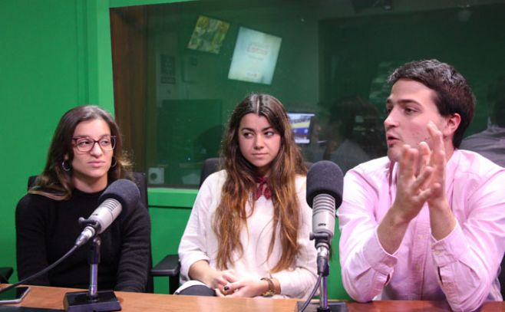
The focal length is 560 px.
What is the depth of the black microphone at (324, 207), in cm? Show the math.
Edges: (325, 160), (325, 266)
True size across the line of sight ~ 24.6 cm
Apparent size = 266 - 160 = 106 px
Depth = focal length * true size / apparent size = 560 * 24.6 / 106 = 130.0 cm
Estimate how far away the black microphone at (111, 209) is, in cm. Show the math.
Edges: (74, 245), (136, 184)
True size across the line of sight ~ 22.8 cm
Apparent size = sqrt((136 - 74)**2 + (245 - 184)**2) = 87 px
Depth = focal length * true size / apparent size = 560 * 22.8 / 87 = 146.8 cm
